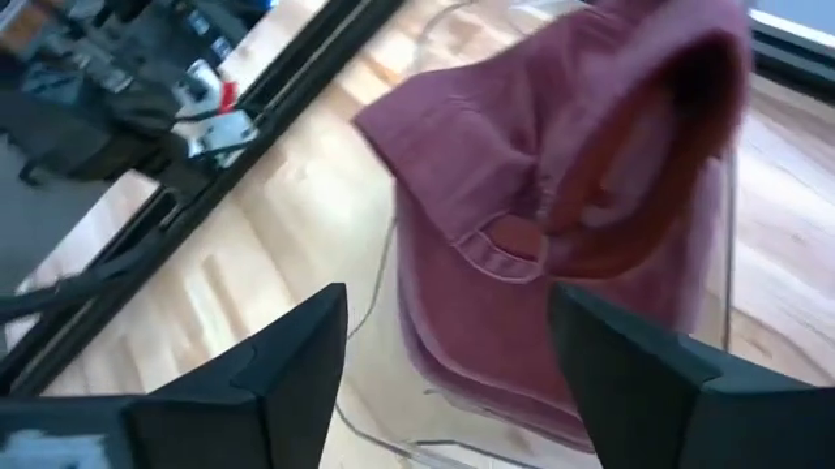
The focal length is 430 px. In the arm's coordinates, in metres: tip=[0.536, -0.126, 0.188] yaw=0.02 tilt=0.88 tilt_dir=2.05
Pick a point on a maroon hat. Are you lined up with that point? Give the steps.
Maroon hat: pixel (561, 196)
Where the gripper would land if lowered vertically: (577, 371)
Offset right in the image: about 0.020 m (measured parallel to the ground, though from here the point appears left of the landing spot)
Offset up in the image: about 0.063 m
Image right, in the arm's axes = (cos(yaw), sin(yaw)) = (cos(0.02), sin(0.02)) = (1.000, 0.020)
Image up, in the arm's axes = (-sin(yaw), cos(yaw)) = (-0.020, 1.000)
Move = offset right * image right + offset up * image up = 0.020 * (1.000, 0.020) + 0.063 * (-0.020, 1.000) = (0.019, 0.063) m
New position = tip + move = (0.536, -0.126) + (0.019, 0.063) = (0.555, -0.063) m
Length of the move = sqrt(0.019^2 + 0.063^2) = 0.066 m
Lined up (within 0.02 m)? 0.066 >= 0.02, so no
